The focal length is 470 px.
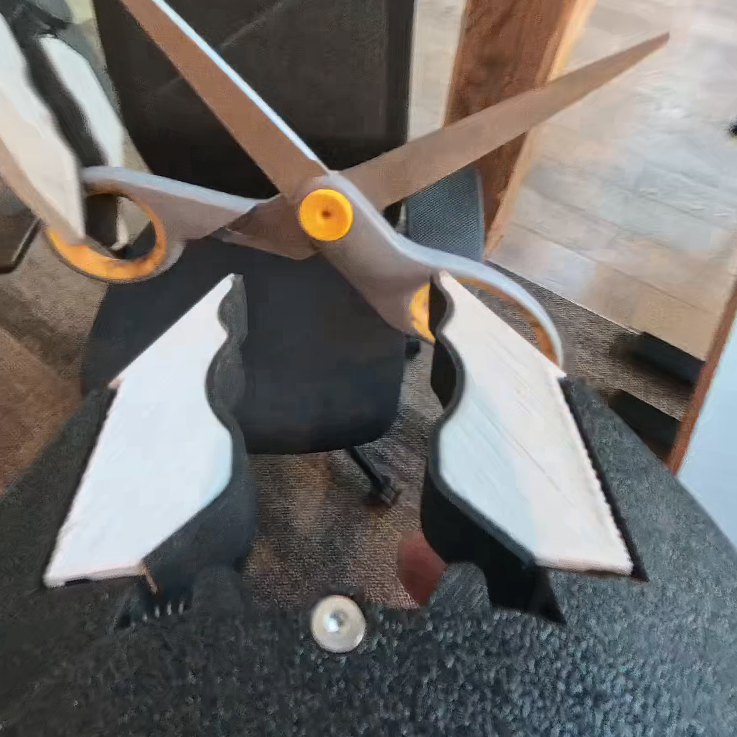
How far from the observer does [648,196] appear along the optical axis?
4.853 feet

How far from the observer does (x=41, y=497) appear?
0.069m

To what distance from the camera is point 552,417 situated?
88mm

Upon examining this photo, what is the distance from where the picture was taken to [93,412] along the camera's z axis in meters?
0.083

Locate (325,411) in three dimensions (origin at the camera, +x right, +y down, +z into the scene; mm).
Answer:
(-67, 61, 709)

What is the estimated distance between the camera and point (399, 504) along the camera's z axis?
1.098 meters

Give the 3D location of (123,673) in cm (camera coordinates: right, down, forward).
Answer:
(-2.5, 3.1, 4.9)

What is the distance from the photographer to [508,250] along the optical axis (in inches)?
54.34

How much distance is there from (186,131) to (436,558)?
71.9 centimetres

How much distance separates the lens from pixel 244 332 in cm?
12.2

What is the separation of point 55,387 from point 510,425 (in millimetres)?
1392

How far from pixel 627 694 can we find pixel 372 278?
0.373ft

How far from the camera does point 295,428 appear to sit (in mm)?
702

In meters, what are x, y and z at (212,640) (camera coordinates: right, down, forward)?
(-0.017, 0.029, 0.052)

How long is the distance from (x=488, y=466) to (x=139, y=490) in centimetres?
5.4

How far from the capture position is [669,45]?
1816mm
